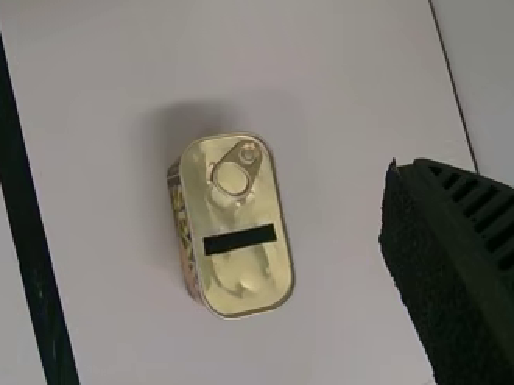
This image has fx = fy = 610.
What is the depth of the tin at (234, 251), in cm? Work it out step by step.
True span ≈ 10.1 cm
Opposite edges: (212, 136), (247, 315)
Apparent span = √((247 - 212)² + (315 - 136)²) = 182 px
Distance = focal length · true span / apparent span = 610 · 10.1 / 182 = 33.9 cm
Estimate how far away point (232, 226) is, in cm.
34.4
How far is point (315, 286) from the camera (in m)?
0.40
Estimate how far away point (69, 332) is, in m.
0.35
